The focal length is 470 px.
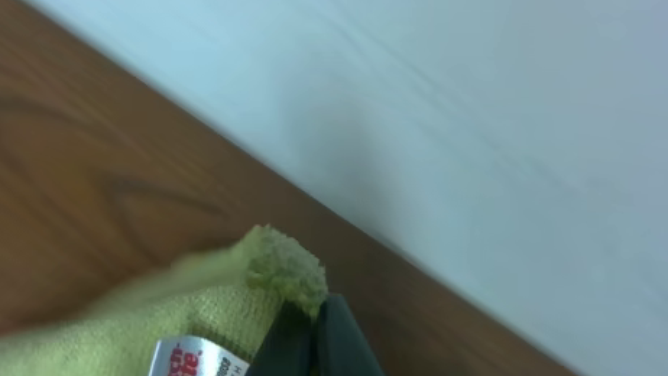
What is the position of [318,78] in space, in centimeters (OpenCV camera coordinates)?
(-1.3, -9.3, 39.7)

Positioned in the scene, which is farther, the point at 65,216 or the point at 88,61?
the point at 88,61

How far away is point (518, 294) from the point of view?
0.50 metres

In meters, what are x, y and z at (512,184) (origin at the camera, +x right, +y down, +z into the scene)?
(0.155, -0.004, 0.418)

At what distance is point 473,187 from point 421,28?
15.7cm

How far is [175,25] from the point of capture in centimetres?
39.1

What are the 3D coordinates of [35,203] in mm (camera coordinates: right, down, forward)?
(-221, 11, 333)

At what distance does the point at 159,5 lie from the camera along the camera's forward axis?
1.253 ft

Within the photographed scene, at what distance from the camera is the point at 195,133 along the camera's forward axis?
427mm

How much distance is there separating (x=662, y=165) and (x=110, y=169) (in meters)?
0.43

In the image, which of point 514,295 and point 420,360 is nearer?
point 420,360

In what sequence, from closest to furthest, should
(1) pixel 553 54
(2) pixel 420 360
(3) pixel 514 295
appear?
1. (1) pixel 553 54
2. (2) pixel 420 360
3. (3) pixel 514 295

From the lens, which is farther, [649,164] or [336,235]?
[336,235]

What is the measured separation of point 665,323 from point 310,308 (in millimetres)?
522

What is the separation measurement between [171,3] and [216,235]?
19.9 cm

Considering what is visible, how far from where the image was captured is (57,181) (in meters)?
0.35

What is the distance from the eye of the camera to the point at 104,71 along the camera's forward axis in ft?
1.33

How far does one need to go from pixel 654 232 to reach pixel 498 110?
6.95 inches

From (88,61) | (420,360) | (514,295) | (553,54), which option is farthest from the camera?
(514,295)

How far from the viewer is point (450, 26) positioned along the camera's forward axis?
34.0cm

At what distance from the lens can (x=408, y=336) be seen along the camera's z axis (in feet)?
1.48

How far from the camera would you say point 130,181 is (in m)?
0.38

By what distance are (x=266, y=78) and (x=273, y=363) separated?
363 mm
